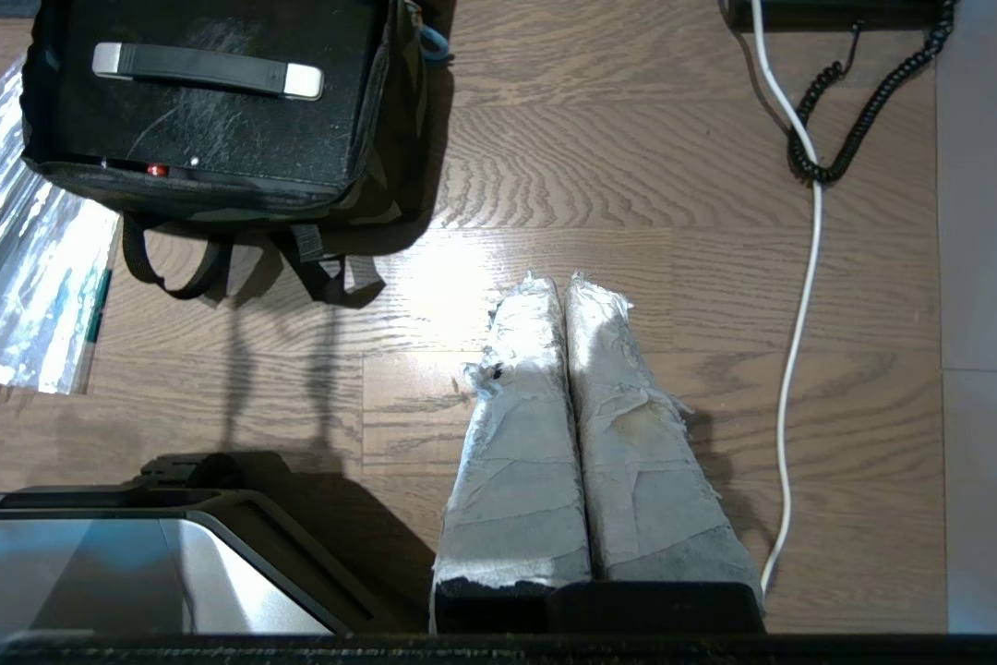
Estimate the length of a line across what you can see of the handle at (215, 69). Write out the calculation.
Actual span ≈ 19.9 cm
Opposite edges: (94, 56), (322, 82)
Span in the image = √((322 - 94)² + (82 - 56)²) = 229 px
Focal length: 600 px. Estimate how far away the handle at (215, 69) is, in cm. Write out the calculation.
Depth = focal length × actual span / span in the image = 600 × 19.9 / 229 = 52.1 cm
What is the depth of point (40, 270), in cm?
64.1
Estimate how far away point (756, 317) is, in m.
0.626
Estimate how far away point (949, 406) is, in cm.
61.1
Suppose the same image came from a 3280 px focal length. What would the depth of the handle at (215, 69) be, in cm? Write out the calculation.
Depth = focal length × actual span / span in the image = 3280 × 19.9 / 229 = 285.0 cm
